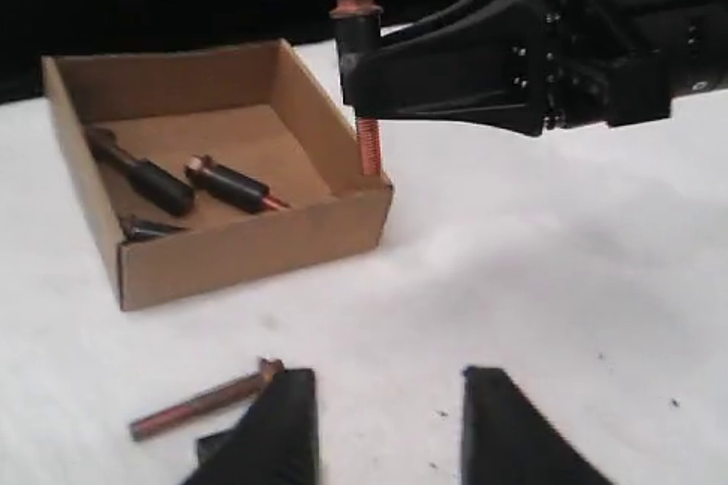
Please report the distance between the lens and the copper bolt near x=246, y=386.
345 mm
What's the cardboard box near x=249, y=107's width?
152 mm
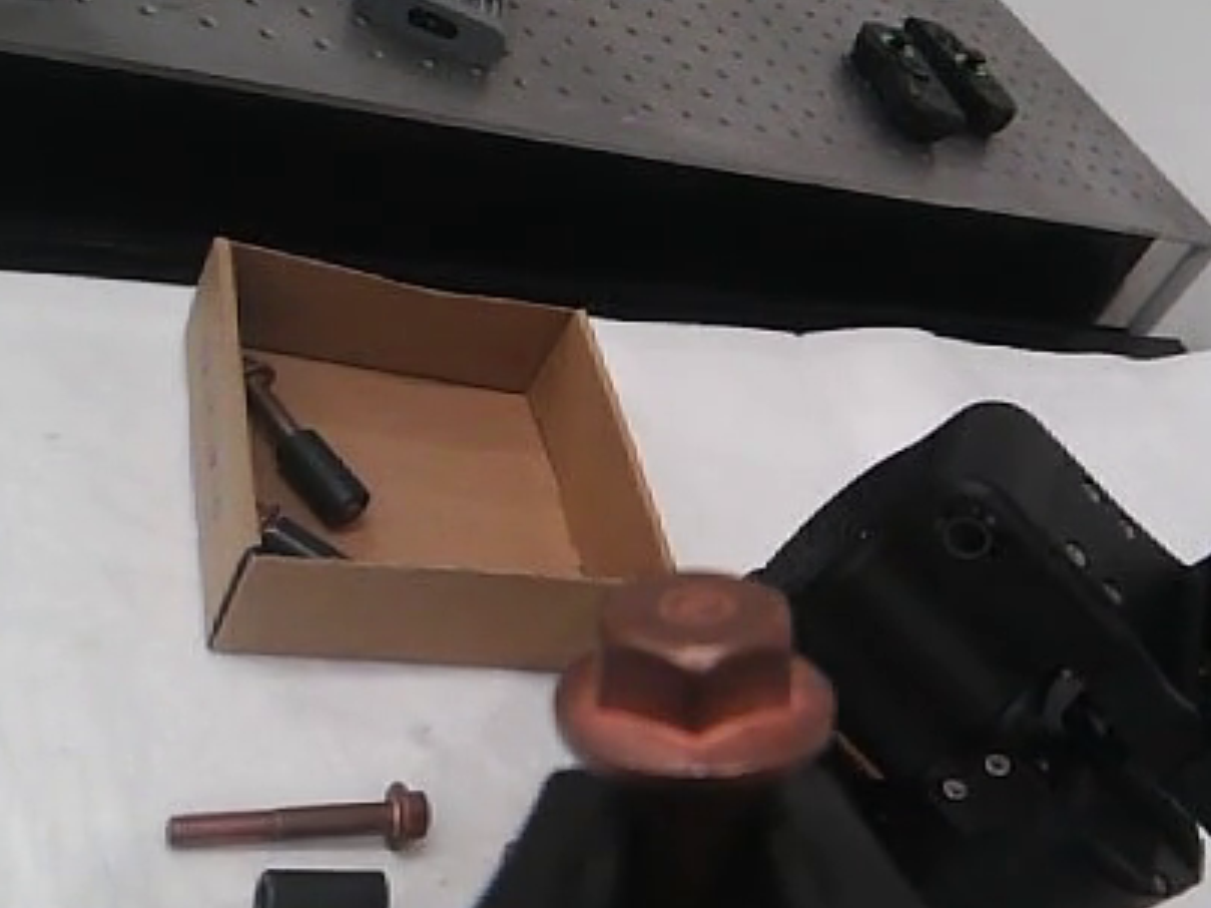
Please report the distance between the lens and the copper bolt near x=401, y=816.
434 mm
